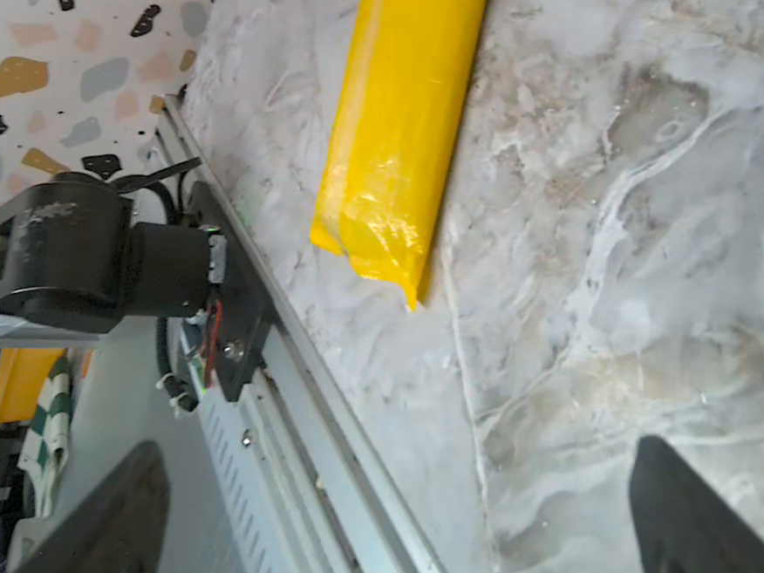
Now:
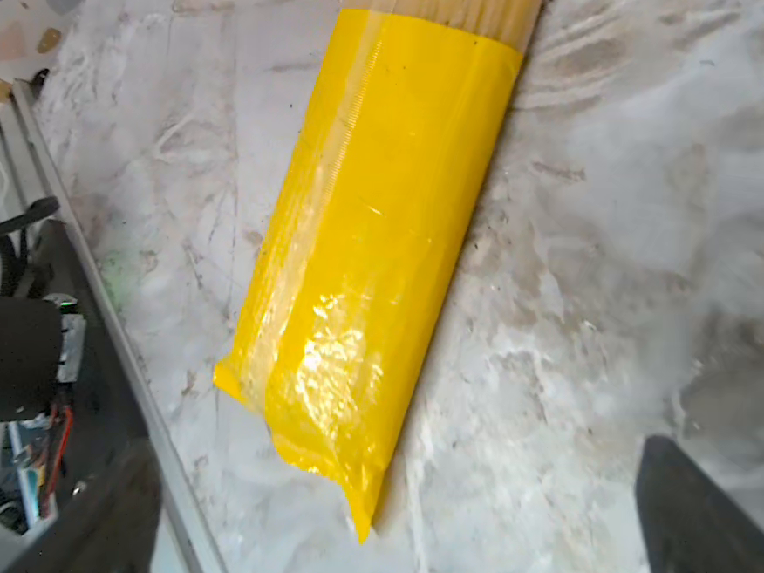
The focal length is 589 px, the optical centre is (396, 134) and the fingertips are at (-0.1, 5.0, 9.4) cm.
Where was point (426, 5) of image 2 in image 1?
out of view
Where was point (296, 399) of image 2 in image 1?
[359, 217]
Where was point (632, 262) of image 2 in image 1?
[575, 56]
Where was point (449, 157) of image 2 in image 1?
[447, 20]
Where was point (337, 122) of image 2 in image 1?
[372, 20]
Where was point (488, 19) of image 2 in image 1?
out of view
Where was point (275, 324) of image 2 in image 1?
[341, 171]
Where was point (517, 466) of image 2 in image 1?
[510, 223]
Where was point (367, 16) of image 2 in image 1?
out of view
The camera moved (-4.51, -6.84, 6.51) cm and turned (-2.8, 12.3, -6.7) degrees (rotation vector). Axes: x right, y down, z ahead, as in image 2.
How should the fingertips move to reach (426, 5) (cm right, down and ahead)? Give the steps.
Match in image 1: out of view, so can't triangulate
Estimated depth ≈ 20.8 cm
Right of the camera ≈ 1.1 cm
Down from the camera ≈ -4.3 cm
From the fingertips = (right, down, depth) - fingertips = (1.1, -4.3, 20.8) - (-0.1, 5.0, 9.4) = (1.2, -9.3, 11.4) cm
Between the fingers? no
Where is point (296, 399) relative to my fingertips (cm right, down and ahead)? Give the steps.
Match in image 1: (359, 217)
Lens distortion: small
Without the rotation = (359, 217) rotated by (2.8, -12.3, 6.7) degrees = (221, 178)
Disparity in y = 178 - 399 = -221 px
Pixels from centre = 178 - 134 = 44 px
Depth = (focal length × move down - pixels from centre × move ahead) / disparity = (589 × (-6.84) - 44 × 6.51) / (-221) = (-4028.76 - 286.44) / (-221) = -4315.2 / (-221) = 19.5 cm
Right of the camera ≈ -3.3 cm
Down from the camera ≈ 8.2 cm
From the fingertips = (right, down, depth) - fingertips = (-3.3, 8.2, 19.5) - (-0.1, 5.0, 9.4) = (-3.2, 3.2, 10.1) cm
Between the fingers? no
